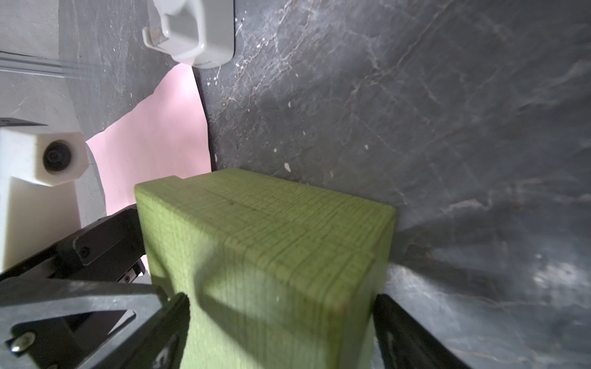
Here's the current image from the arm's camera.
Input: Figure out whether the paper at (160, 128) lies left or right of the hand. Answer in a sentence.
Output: The paper at (160, 128) lies to the gripper's left.
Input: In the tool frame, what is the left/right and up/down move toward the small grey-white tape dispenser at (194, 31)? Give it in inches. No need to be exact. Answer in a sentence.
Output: To line the gripper up with the small grey-white tape dispenser at (194, 31) in its own frame, it should move 2 inches to the left and 4 inches up.
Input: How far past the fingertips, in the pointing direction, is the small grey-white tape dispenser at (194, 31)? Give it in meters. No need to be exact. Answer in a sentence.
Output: Ignoring sideways offset, the small grey-white tape dispenser at (194, 31) is ahead of the fingertips along the approach axis by 0.10 meters.
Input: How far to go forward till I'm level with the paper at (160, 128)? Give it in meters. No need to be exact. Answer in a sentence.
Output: The axial distance from the jaws to the paper at (160, 128) is 0.20 meters.
